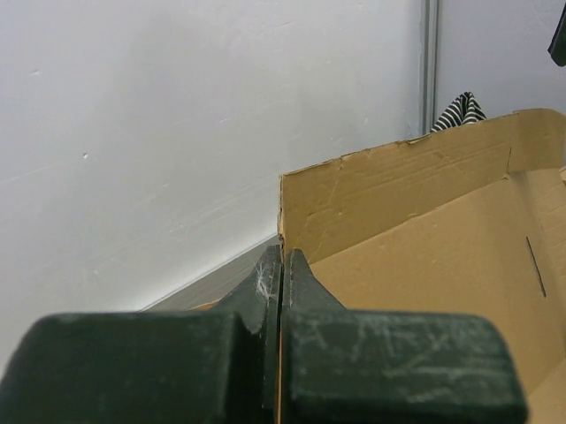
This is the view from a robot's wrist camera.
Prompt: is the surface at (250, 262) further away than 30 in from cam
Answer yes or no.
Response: No.

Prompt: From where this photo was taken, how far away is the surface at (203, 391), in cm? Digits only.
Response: 3.1

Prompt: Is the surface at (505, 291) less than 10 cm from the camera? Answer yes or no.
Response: No.

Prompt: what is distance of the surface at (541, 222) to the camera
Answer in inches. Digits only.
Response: 13.3

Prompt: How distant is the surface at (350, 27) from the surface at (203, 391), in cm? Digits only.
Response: 69.5

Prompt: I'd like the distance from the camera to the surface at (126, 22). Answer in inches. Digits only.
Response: 16.3

